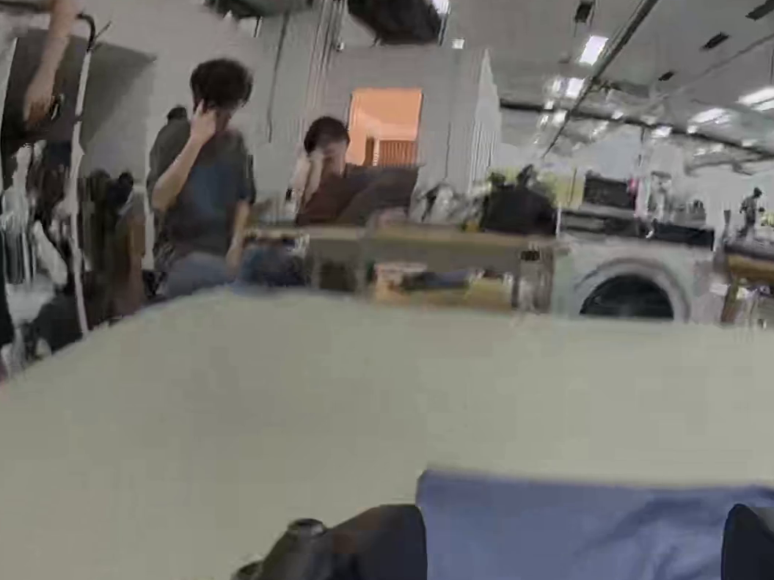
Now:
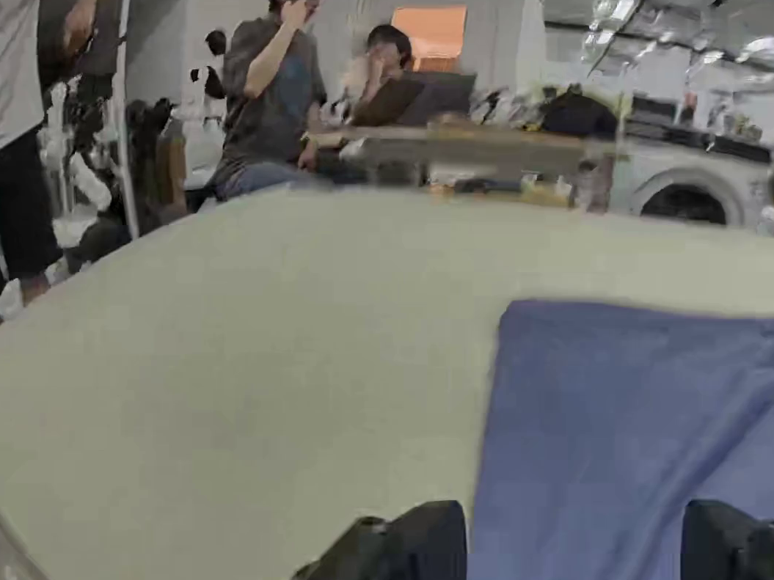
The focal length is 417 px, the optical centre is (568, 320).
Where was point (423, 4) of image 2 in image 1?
[381, 87]
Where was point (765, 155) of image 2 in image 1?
[708, 236]
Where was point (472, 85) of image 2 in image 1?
[414, 181]
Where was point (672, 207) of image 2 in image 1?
[615, 300]
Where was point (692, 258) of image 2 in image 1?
[626, 364]
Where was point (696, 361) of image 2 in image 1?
[605, 510]
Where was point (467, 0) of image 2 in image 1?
[423, 82]
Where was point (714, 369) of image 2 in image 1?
[624, 519]
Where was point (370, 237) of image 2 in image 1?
[293, 357]
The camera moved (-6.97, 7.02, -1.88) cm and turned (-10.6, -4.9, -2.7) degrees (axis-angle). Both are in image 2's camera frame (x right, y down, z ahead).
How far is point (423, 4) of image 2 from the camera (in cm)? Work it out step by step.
In image 1: (381, 87)
Lens distortion: too large to triangulate
Depth ≈ 462.6 cm
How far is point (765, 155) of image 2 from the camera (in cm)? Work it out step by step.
In image 1: (708, 236)
Lens distortion: too large to triangulate
Depth ≈ 133.6 cm
